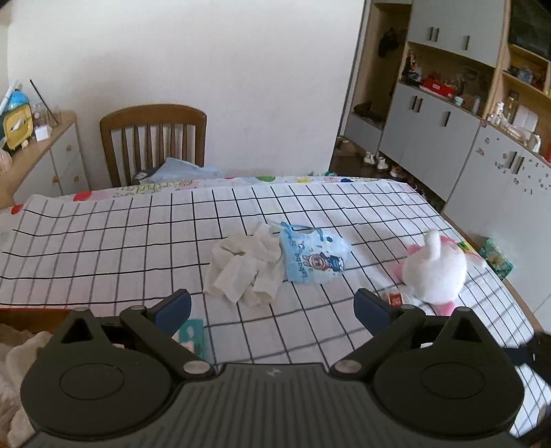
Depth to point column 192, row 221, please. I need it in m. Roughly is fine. In camera coordinates, point column 192, row 221 has a depth of 0.39m.
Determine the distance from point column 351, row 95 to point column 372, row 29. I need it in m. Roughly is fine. The Euclidean distance from point column 351, row 95 to point column 372, row 29 measures 0.90m.
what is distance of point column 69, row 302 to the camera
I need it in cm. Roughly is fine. The z-distance from the camera to point column 69, row 302 is 24cm.
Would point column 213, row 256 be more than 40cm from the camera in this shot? no
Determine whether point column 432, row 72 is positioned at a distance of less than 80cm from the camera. no
